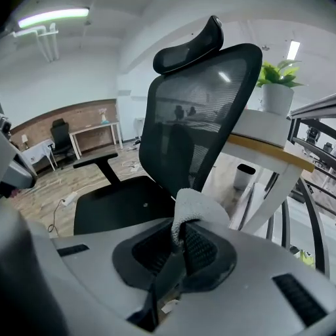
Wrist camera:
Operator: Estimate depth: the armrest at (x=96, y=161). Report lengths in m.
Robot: Roughly 0.47 meters.
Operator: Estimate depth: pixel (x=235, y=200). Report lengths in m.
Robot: Roughly 0.93 meters.
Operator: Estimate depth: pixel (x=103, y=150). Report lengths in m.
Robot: Roughly 2.64 meters.
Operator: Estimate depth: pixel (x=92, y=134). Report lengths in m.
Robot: Roughly 2.50 meters.
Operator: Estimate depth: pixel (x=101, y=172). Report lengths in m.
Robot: Roughly 1.58 meters.
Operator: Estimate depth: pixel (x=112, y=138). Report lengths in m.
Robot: Roughly 2.95 meters.
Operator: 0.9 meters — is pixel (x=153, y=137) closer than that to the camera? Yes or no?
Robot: Yes.
